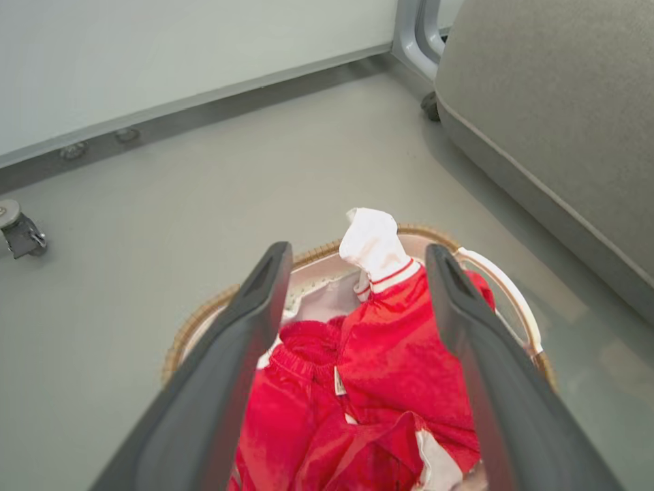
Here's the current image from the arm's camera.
Operator: Is pixel (259,219) in excess of 830 mm from the lens? Write 1 for yes and 0 for no.
Robot: 0
Operator: distance camera pixel (43,392)
Robot: 423 mm
Operator: What's the camera depth reading for pixel (103,337)?
Robot: 463 mm
Operator: Which is farther from the spot the photo was taken from, pixel (650,302) or pixel (191,200)?
Robot: Pixel (191,200)
